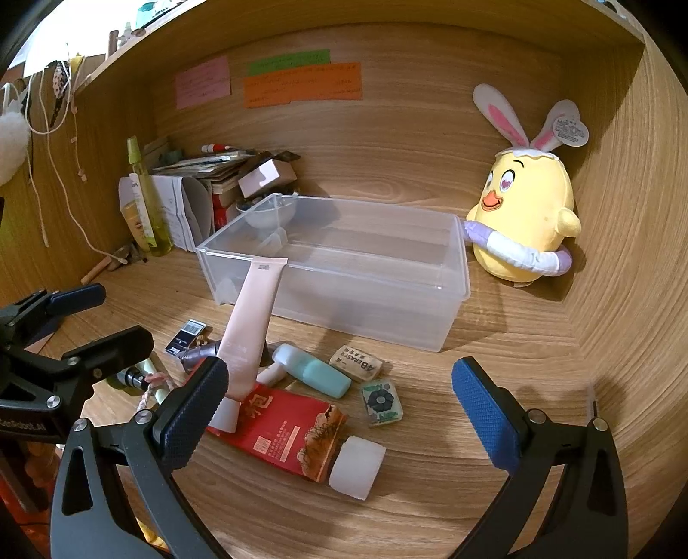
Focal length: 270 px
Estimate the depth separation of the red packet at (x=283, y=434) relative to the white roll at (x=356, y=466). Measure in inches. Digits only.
1.0

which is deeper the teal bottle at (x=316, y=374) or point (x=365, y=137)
point (x=365, y=137)

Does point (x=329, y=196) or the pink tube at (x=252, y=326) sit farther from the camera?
point (x=329, y=196)

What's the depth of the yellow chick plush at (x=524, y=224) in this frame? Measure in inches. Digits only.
9.2

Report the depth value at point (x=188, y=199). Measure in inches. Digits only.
13.4

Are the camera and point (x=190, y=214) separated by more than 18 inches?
Nope.

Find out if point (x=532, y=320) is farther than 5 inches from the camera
Yep.

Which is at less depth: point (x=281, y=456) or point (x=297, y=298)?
point (x=281, y=456)

